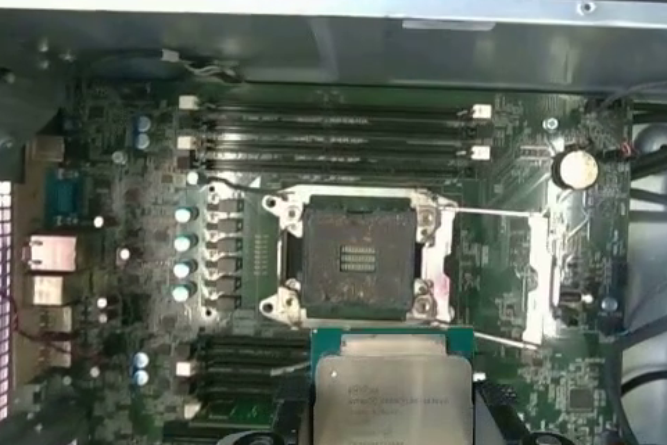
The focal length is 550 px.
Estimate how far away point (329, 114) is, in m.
0.291
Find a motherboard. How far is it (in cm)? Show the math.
Position in the image: (243, 215)
Endpoints: (35, 273), (624, 265)
Span in the image = sqrt((624 - 35)**2 + (273 - 265)**2) = 589 px
Actual span ~ 30.0 cm
Depth = focal length * actual span / span in the image = 550 * 30.0 / 589 = 28.0 cm
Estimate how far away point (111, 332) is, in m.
0.294
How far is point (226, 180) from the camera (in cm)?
29.3
